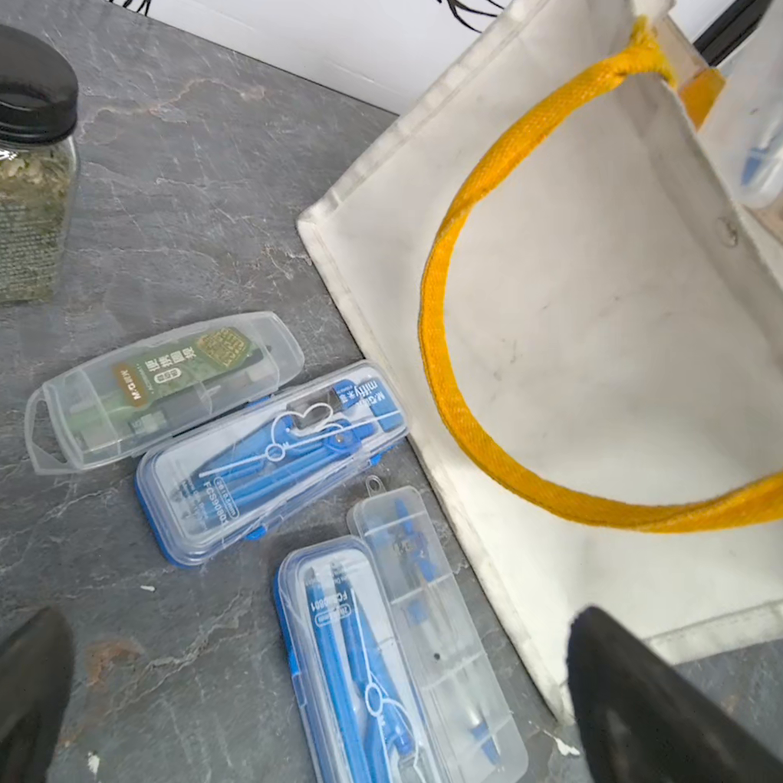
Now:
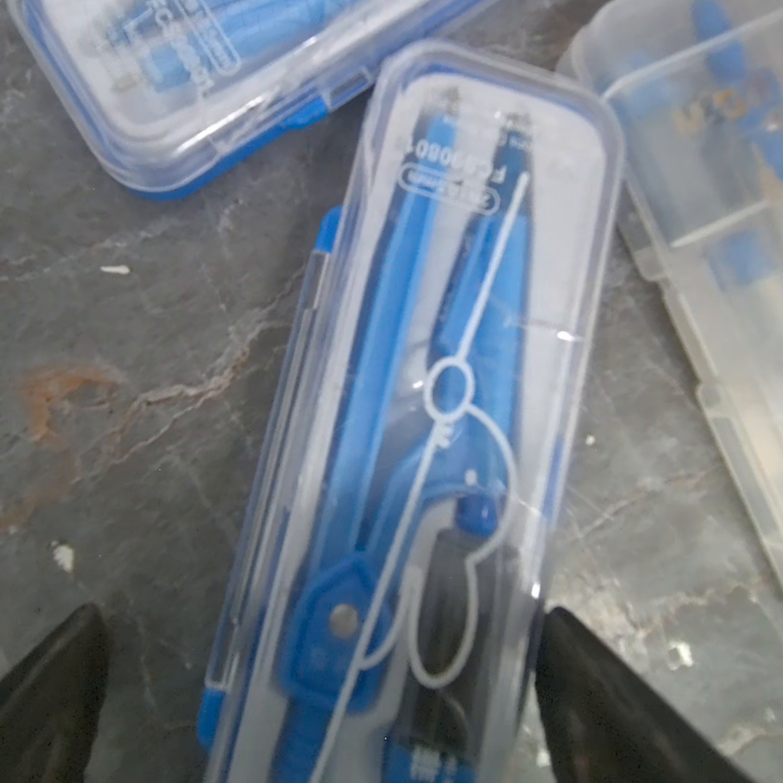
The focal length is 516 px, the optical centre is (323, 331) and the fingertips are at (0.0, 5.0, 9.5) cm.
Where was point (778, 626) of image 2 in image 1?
out of view
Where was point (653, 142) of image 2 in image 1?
[383, 557]
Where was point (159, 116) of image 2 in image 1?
[200, 531]
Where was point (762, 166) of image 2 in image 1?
[419, 572]
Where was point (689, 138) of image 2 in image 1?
[395, 557]
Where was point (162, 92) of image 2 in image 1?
[204, 521]
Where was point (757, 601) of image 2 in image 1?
out of view
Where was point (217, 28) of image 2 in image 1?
[230, 497]
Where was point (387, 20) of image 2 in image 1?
[292, 496]
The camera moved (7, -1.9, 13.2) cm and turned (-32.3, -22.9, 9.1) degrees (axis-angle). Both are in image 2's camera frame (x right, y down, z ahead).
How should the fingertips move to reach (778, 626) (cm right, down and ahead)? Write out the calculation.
Match in image 1: out of view, so can't triangulate
Depth by eye: about 10.7 cm
Right of the camera: about 9.5 cm
Down from the camera: about 5.7 cm
Offset = (right, down, depth) - fingertips = (9.5, 5.7, 10.7) - (0.0, 5.0, 9.5) = (9.5, 0.7, 1.2) cm
Is that point where the fingertips would close? no
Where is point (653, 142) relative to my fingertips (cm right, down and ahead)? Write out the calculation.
Match in image 1: (383, 557)
Lens distortion: small, but non-square pixels can throw off triangulation
Depth by eye: about 10.0 cm
Right of the camera: about 6.4 cm
Down from the camera: about -3.5 cm
Offset = (right, down, depth) - fingertips = (6.4, -3.5, 10.0) - (0.0, 5.0, 9.5) = (6.4, -8.5, 0.5) cm
Is that point where the fingertips would close? no
